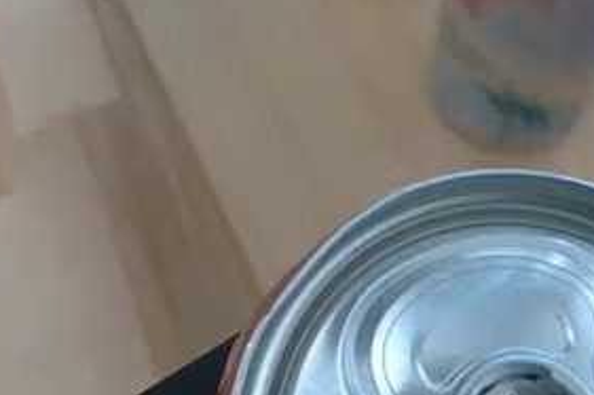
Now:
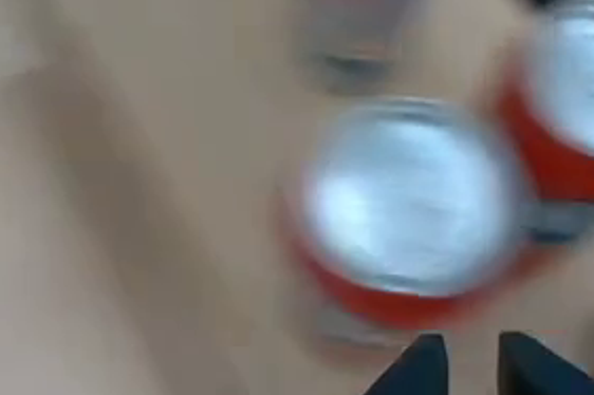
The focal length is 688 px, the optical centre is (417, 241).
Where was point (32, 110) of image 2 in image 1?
[98, 151]
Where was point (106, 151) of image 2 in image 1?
[182, 206]
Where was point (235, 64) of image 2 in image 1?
[357, 102]
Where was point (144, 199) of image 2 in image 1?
[223, 271]
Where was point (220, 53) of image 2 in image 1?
[339, 87]
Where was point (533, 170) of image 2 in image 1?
out of view
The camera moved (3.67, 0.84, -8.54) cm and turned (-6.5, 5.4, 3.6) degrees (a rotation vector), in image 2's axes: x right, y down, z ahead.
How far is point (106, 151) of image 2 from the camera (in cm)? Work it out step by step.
Same point in image 1: (182, 206)
Lens distortion: small
With the camera's turn undone = (182, 206) rotated by (6.5, -5.4, -3.6) degrees = (99, 142)
Disparity in y = 142 - 151 = -9 px, too small to triangulate
Estimated depth: about 33.9 cm
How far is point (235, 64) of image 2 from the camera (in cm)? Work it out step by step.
Same point in image 1: (357, 102)
Lens distortion: small
With the camera's turn undone = (357, 102) rotated by (6.5, -5.4, -3.6) degrees = (276, 22)
Disparity in y = 22 - 64 = -42 px
Pixels from centre = 22 - 241 = -219 px
Depth = (focal length * move down - pixels from centre * move ahead) / disparity = (688 * 0.84 - (-219) * (-8.54)) / (-42) = (577.92 - 1870.26) / (-42) = -1292.34 / (-42) = 30.8 cm
